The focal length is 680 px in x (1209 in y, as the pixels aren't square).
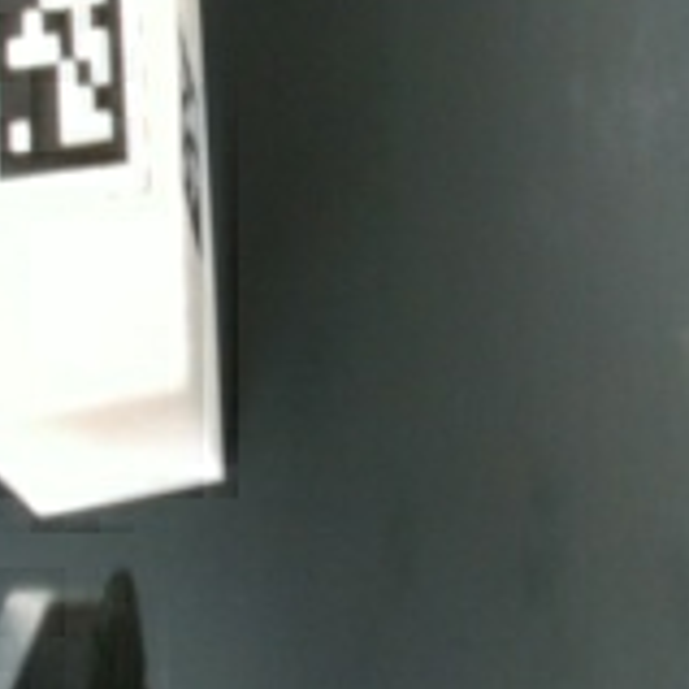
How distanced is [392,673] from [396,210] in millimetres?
54

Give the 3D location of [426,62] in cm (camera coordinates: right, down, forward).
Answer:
(1.8, -3.4, 14.6)

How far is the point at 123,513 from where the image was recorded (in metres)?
0.139

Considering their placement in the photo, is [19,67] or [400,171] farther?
[400,171]

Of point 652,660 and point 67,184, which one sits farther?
point 652,660

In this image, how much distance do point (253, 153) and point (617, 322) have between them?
0.264 feet

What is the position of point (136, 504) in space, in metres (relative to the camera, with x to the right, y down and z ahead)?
(-0.041, 0.018, 0.139)

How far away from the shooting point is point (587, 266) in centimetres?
14.6

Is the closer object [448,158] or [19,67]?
[19,67]

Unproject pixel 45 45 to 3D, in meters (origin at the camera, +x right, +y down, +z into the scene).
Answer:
(-0.047, -0.026, 0.109)

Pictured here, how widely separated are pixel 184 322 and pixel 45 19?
35 millimetres

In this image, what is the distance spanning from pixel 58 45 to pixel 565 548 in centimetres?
10.9

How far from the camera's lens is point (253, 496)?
14.0 centimetres

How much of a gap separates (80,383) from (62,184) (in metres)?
0.018

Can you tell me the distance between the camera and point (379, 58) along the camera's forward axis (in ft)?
0.478

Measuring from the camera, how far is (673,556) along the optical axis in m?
0.143

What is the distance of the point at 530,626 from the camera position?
5.56 inches

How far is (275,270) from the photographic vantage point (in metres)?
0.142

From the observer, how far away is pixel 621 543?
143mm

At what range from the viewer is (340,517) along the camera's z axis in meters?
0.141

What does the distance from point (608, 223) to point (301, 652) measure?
0.083 metres
